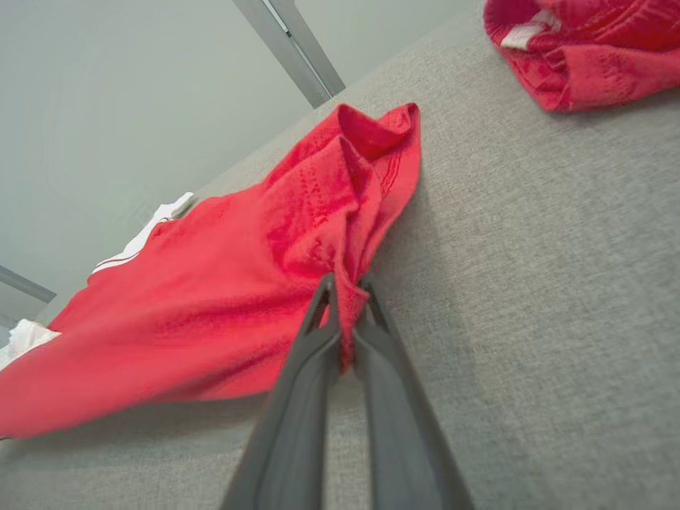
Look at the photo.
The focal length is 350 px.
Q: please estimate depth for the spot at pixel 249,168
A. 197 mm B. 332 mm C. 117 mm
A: B. 332 mm
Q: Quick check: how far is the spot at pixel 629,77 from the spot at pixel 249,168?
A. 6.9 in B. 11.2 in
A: B. 11.2 in
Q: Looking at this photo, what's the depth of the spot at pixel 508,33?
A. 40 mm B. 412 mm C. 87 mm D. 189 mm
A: D. 189 mm
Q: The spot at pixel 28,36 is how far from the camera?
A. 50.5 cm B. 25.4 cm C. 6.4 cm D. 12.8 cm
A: A. 50.5 cm
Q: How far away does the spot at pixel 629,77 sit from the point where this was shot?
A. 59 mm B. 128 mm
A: B. 128 mm
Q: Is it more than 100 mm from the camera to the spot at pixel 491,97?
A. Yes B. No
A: A. Yes
